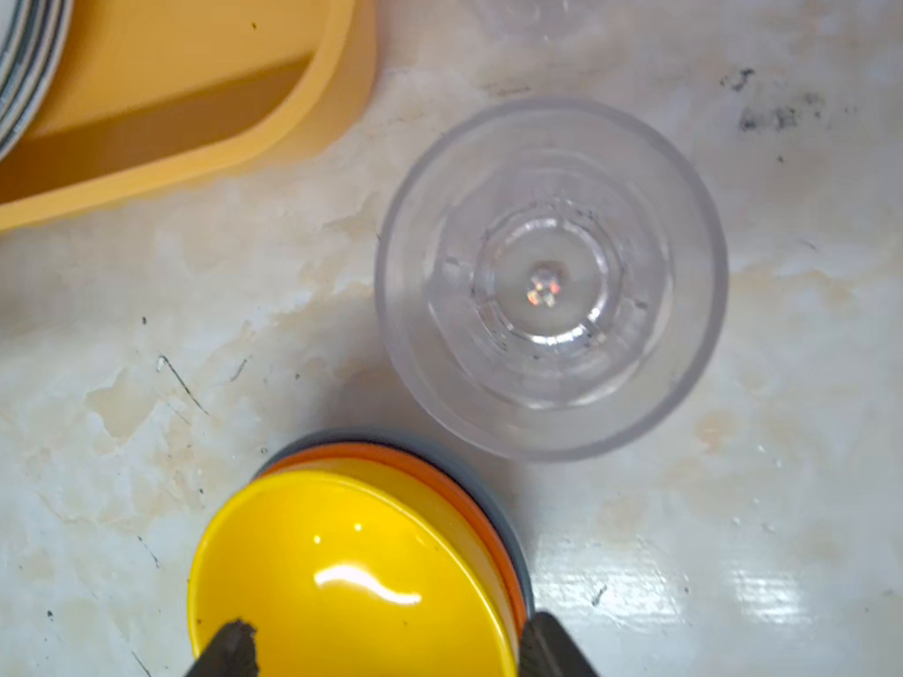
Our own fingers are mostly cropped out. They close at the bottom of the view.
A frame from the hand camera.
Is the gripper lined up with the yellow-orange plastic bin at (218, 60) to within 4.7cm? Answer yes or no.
no
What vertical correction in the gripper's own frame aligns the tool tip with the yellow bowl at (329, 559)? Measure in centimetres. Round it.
down: 7cm
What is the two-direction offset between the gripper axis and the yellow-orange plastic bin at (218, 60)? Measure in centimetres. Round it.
left: 7cm, up: 6cm
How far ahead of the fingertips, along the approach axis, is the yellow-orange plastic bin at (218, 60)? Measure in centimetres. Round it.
22cm
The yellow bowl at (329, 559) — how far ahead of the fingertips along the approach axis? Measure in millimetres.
79mm
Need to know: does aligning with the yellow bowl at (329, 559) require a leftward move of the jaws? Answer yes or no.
yes
